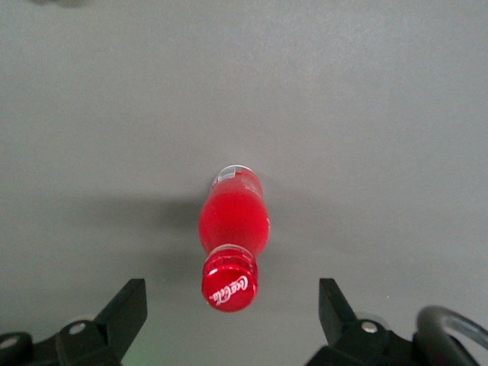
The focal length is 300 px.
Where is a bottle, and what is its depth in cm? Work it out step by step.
Pixel: (234, 221)
Opposite edges: (200, 238), (267, 238)
Size in pixels = 267 − 200 = 67 px
True size ≈ 4.1 cm
Distance = focal length × true size / size in pixels = 300 × 4.1 / 67 = 18.4 cm
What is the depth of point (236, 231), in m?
0.167
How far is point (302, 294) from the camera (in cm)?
35.2
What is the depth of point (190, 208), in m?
0.320
